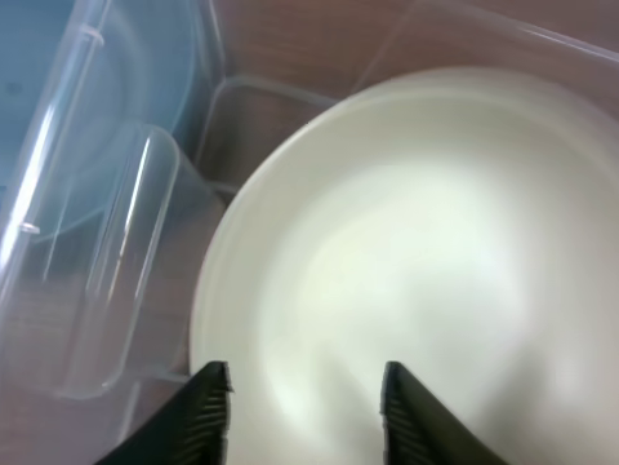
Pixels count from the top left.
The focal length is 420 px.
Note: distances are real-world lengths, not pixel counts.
Q1. How far would I have to move to get from the spot at pixel 372,34 to the spot at pixel 145,202 in a straight line? Reply in plain English.
A1. The distance is about 0.200 meters.

Q2. Is it more than 0.5 meters from the camera to the spot at pixel 50,56?
A2. no

Q3. I want to know how far the spot at pixel 464,60 is from the camera. Reply in plain English.
A3. The spot at pixel 464,60 sits about 0.279 meters away.

Q4. Please tell me the depth of the spot at pixel 147,385 as seen from the camera. Reply in plain English.
A4. I'd estimate 0.218 meters.

Q5. Relative to the spot at pixel 145,202, how far back does the spot at pixel 372,34 sit? Reply in plain English.
A5. That's about 0.129 meters.

